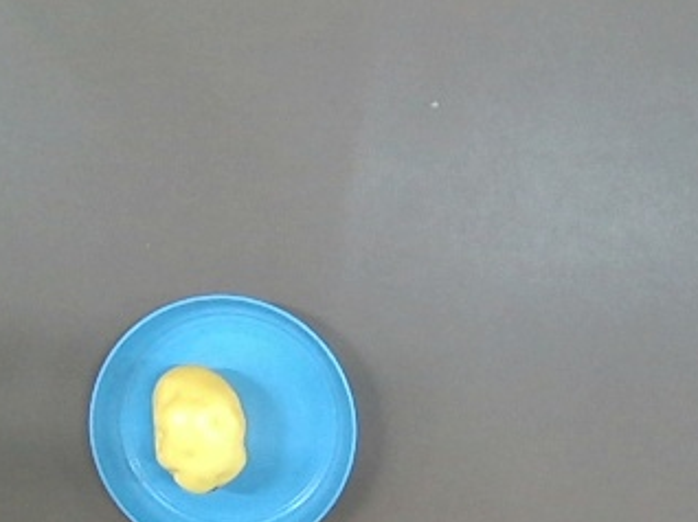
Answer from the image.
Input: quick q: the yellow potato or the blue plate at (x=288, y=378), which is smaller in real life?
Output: The yellow potato
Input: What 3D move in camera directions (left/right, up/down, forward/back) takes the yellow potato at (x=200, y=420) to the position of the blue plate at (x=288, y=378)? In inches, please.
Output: Right 2.2 inches; up 1.1 inches; forward 1.6 inches
